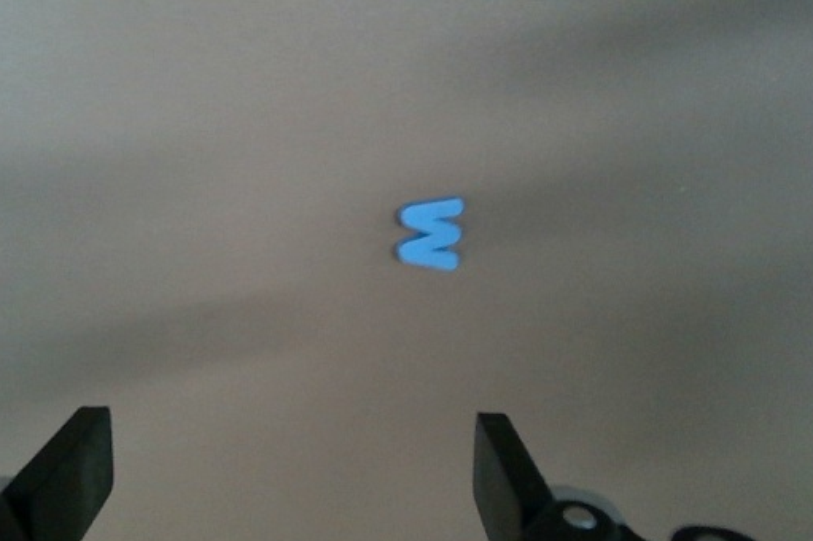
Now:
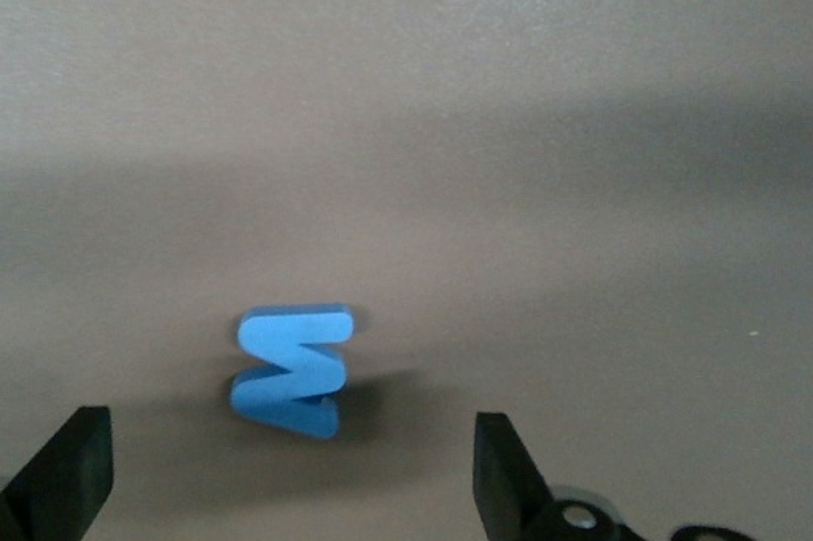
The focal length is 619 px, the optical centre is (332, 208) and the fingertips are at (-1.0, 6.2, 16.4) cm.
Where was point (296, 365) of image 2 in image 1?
[434, 230]
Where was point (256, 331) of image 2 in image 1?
[411, 214]
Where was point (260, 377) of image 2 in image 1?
[412, 240]
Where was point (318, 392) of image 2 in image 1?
[447, 244]
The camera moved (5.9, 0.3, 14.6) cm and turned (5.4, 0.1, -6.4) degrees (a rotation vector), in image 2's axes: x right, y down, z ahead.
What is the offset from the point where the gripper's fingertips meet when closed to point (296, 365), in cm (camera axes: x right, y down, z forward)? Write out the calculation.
In image 1: (434, 230)
Lens distortion: small
Without the rotation = (434, 230) rotated by (-5.4, -0.1, 6.4) degrees = (427, 300)
Disparity in x = 427 − 296 = 131 px
Pixels from centre = 427 − 332 = 95 px
Depth = (focal length × move right − pixels from centre × move ahead) / disparity = (619 × 5.9 − 95 × 14.6) / 131 = (3652.1 − 1387) / 131 = 2265.1 / 131 = 17.3 cm
Right of the camera = (x − centre x) × depth / focal length = (296 − 332) × 17.3 / 619 = -1.0 cm
Down from the camera = (y − centre y) × depth / focal length = (365 − 208) × 17.3 / 619 = 4.4 cm
Offset = (right, down, depth) − fingertips = (-1.0, 4.4, 17.3) − (-1.0, 6.2, 16.4) = (0.0, -1.8, 0.9) cm
Between the fingers? maybe
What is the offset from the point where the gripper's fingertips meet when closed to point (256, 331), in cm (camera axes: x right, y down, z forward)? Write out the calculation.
In image 1: (411, 214)
Lens distortion: small
Without the rotation = (411, 214) rotated by (-5.4, -0.1, 6.4) degrees = (406, 281)
Disparity in x = 406 − 256 = 150 px
Pixels from centre = 406 − 332 = 74 px
Depth = (focal length × move right − pixels from centre × move ahead) / disparity = (619 × 5.9 − 74 × 14.6) / 150 = (3652.1 − 1080.4) / 150 = 2571.7 / 150 = 17.1 cm
Right of the camera = (x − centre x) × depth / focal length = (256 − 332) × 17.1 / 619 = -2.1 cm
Down from the camera = (y − centre y) × depth / focal length = (331 − 208) × 17.1 / 619 = 3.4 cm
Offset = (right, down, depth) − fingertips = (-2.1, 3.4, 17.1) − (-1.0, 6.2, 16.4) = (-1.1, -2.8, 0.7) cm
Between the fingers? no
